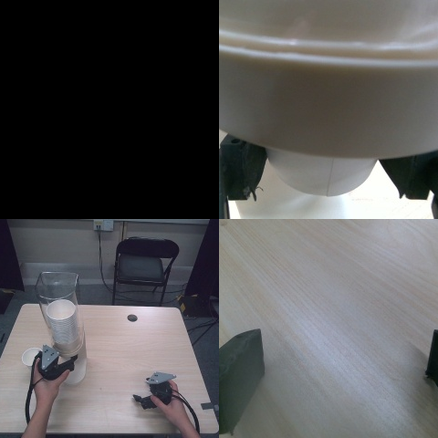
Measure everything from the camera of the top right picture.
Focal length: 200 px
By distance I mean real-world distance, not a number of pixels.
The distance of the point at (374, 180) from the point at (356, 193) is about 30 millimetres.
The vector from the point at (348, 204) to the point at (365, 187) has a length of 33 millimetres.
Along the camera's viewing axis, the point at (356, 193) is 227 millimetres out.
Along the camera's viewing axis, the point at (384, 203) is 219 millimetres out.
